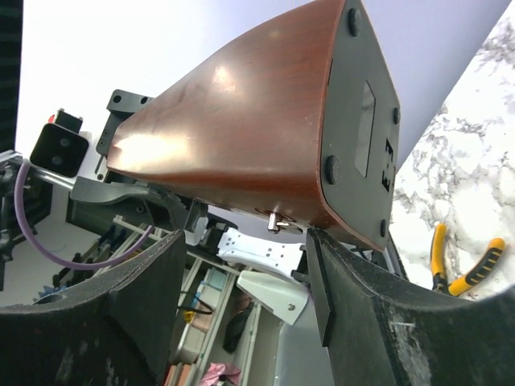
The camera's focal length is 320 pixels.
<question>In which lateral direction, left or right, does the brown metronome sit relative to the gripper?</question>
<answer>Right.</answer>
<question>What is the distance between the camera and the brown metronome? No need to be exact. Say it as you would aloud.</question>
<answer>One hundred six millimetres.</answer>
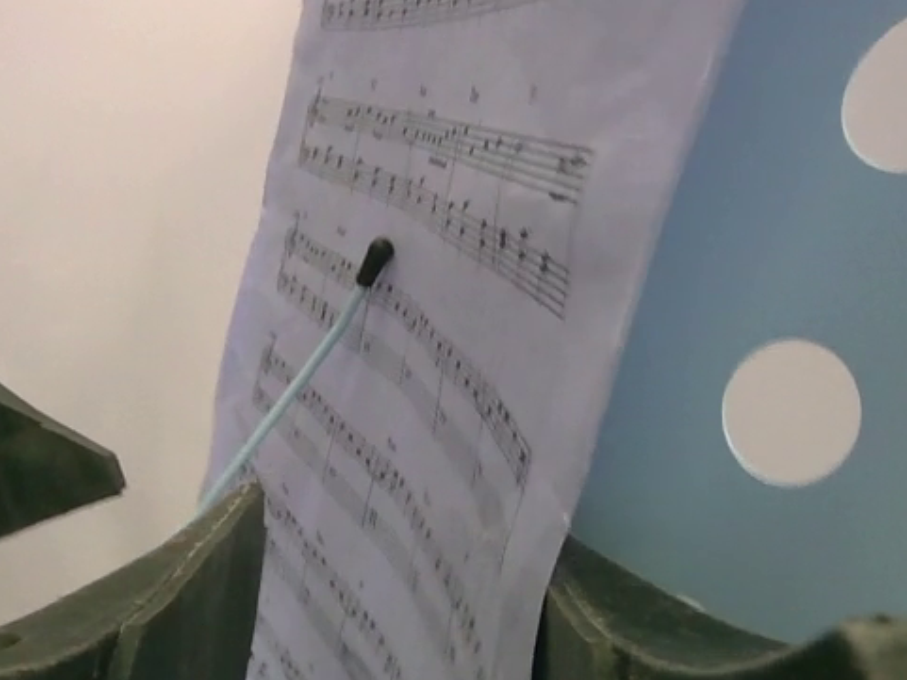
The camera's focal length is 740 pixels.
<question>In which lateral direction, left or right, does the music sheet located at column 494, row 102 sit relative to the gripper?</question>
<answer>Right.</answer>
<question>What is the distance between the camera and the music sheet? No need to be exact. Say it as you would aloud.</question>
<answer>One hundred forty-two millimetres.</answer>
